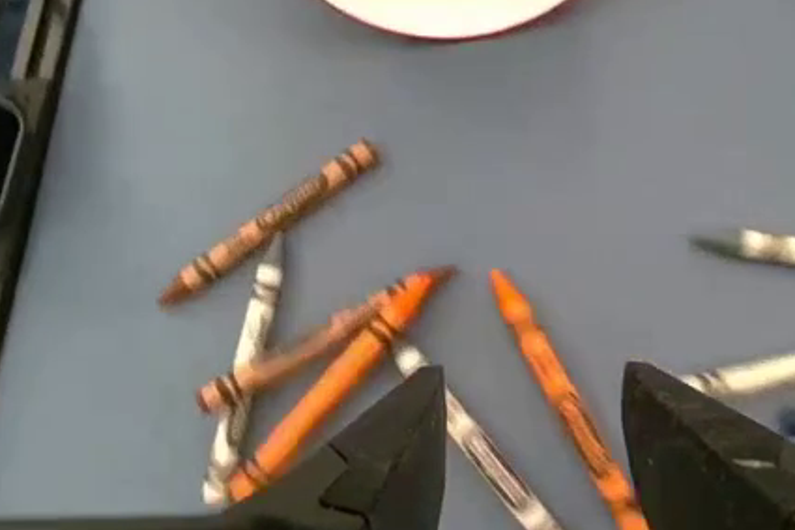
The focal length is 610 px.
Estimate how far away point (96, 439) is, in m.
0.21
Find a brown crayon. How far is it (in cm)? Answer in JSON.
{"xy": [358, 160], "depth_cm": 21.1}
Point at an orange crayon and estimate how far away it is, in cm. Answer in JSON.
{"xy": [608, 476], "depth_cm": 17.9}
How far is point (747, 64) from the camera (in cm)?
20.5
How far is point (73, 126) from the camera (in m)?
0.24
